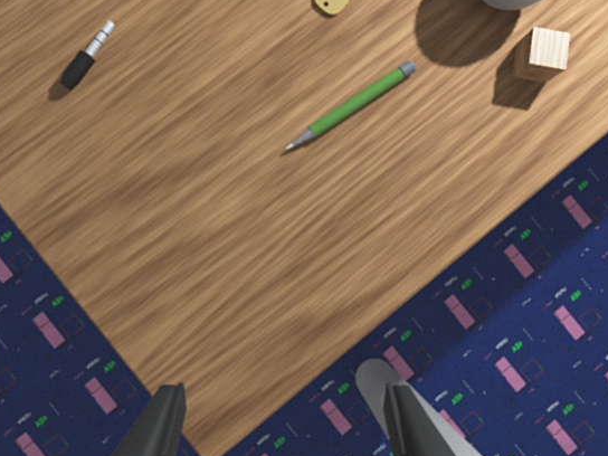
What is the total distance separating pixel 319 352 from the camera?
1.216 ft

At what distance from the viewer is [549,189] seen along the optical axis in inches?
47.94

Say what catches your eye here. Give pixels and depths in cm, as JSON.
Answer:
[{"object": "pen", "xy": [355, 103], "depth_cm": 37.4}, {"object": "block", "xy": [541, 55], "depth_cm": 36.4}, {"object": "plug", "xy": [85, 58], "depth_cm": 36.6}]

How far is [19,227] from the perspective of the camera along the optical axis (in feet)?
1.205

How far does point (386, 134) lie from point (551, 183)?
995 mm

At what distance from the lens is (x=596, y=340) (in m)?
1.199

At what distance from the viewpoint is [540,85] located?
0.391m

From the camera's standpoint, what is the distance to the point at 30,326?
1.146m

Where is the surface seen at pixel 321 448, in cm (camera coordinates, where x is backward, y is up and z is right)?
(-115.6, -50.6, 4.0)

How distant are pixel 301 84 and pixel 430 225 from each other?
5.71 inches

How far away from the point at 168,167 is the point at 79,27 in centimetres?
12.4

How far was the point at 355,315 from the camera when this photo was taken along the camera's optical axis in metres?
0.373

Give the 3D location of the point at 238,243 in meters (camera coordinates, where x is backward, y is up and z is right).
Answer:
(-0.373, -0.011, -0.048)

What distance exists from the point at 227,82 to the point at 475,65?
0.628 ft

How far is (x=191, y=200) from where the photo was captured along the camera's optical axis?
1.226 ft
